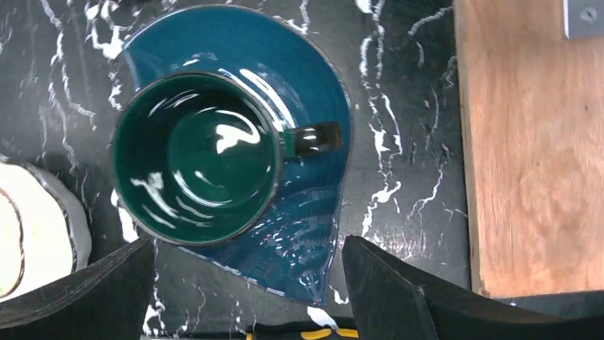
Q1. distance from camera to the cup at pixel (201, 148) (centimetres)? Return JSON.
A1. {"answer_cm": 25.9}

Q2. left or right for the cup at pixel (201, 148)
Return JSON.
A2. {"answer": "left"}

